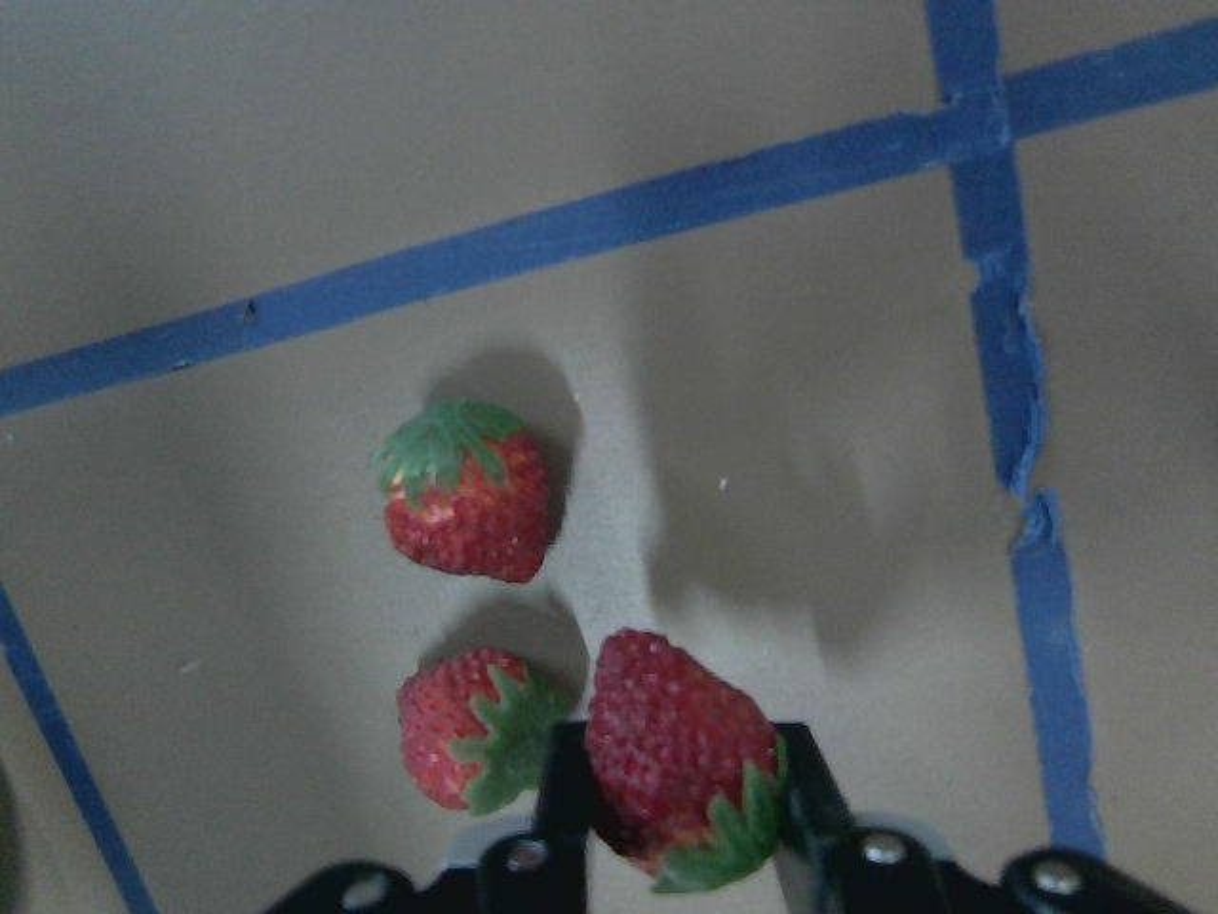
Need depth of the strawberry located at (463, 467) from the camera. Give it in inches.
5.9 inches
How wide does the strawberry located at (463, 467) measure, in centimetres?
2.9 centimetres
